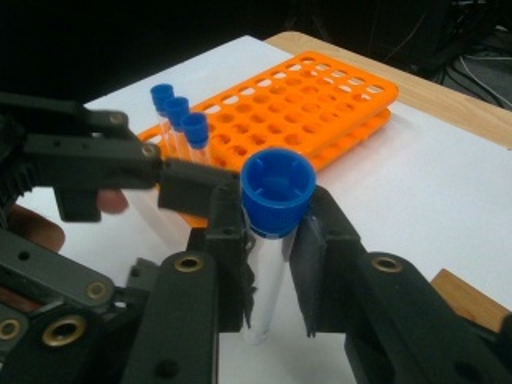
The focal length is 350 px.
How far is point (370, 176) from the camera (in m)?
0.324
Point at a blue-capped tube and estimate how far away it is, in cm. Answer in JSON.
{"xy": [279, 212], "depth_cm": 7.7}
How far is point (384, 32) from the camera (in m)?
1.395
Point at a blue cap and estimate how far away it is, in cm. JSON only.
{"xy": [194, 122], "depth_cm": 21.2}
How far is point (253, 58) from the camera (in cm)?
50.8
